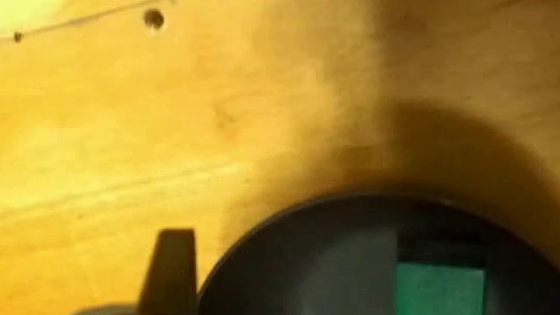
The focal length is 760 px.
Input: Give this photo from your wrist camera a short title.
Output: Dark Round Object on a Wooden Surface
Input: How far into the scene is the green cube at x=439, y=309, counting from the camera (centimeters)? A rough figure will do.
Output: about 34cm
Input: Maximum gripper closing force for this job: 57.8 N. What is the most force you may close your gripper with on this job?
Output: The maximum gripper closing force is 57.8 N.
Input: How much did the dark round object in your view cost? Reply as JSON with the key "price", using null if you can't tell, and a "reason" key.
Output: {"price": null, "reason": "The photo doesn't show what it cost, so I can't tell."}
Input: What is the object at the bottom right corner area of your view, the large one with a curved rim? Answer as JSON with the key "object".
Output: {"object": "black bowl"}
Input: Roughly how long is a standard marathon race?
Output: A standard marathon is about 42.2 kilometres long.
